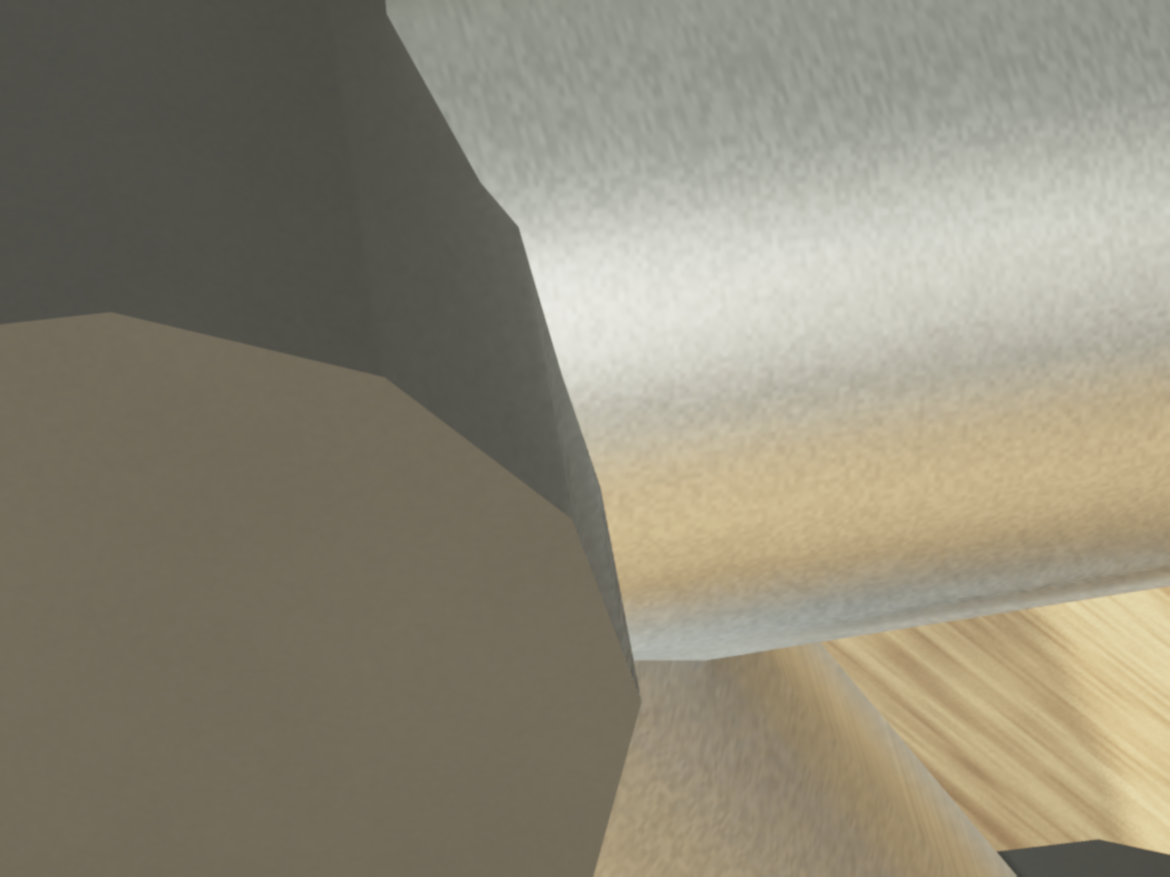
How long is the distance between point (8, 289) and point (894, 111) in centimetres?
9.2

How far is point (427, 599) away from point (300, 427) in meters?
0.022

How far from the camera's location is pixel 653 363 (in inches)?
16.18

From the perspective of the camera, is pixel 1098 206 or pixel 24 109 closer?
pixel 24 109

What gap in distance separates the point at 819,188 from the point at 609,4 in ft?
0.080

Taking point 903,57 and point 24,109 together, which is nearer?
point 24,109

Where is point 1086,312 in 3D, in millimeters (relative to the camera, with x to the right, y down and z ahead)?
(45, -11, 424)

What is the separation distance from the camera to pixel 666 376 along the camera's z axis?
412 mm

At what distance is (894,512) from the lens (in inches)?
16.82

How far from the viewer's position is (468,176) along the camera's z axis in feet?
1.327

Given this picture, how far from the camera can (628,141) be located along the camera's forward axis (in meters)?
0.411

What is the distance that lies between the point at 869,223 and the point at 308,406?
0.226 ft

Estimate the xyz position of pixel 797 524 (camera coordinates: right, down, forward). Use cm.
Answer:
(1.9, 0.8, 42.4)

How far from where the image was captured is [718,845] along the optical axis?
17.80 inches

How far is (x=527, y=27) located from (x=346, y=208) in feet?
0.128

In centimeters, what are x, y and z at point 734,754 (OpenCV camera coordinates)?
(1.4, 3.0, 45.4)

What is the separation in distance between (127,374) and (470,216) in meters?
0.046

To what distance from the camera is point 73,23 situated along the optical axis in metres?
0.386

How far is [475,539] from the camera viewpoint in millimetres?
381

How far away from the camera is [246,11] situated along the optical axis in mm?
396
